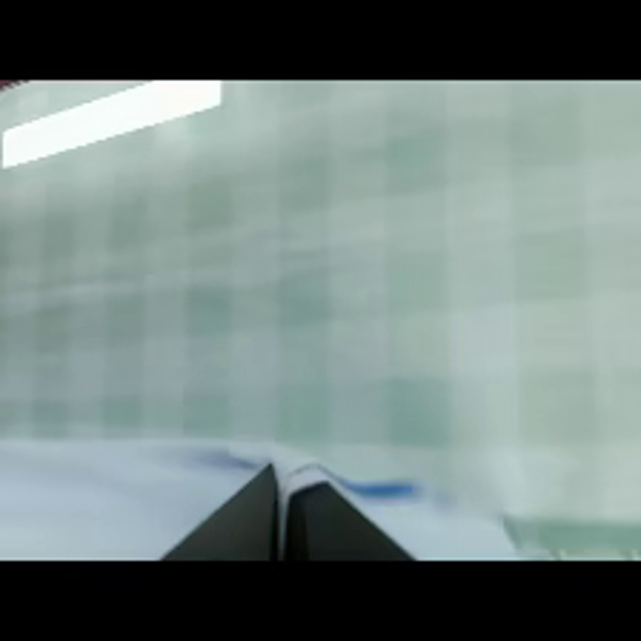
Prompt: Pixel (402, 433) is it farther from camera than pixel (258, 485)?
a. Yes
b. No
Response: a. Yes

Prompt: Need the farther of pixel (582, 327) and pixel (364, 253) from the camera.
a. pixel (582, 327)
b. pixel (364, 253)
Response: b. pixel (364, 253)

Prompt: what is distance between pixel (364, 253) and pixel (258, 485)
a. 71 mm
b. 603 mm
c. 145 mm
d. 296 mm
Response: d. 296 mm

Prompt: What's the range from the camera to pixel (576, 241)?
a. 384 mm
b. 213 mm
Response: a. 384 mm

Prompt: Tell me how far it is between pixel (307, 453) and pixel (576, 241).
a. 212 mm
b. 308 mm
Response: a. 212 mm

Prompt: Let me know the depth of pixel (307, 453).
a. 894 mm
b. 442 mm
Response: b. 442 mm

